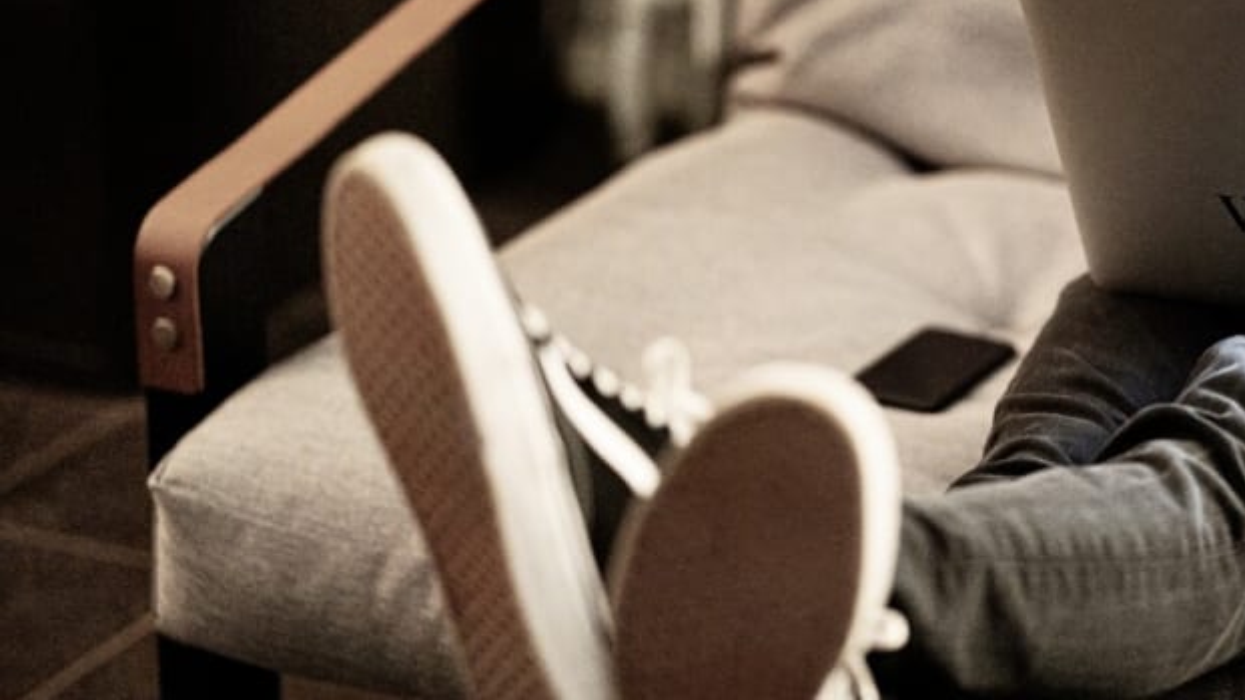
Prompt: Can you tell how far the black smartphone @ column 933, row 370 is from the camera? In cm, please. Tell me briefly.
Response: The black smartphone @ column 933, row 370 is at a depth of 181 cm.

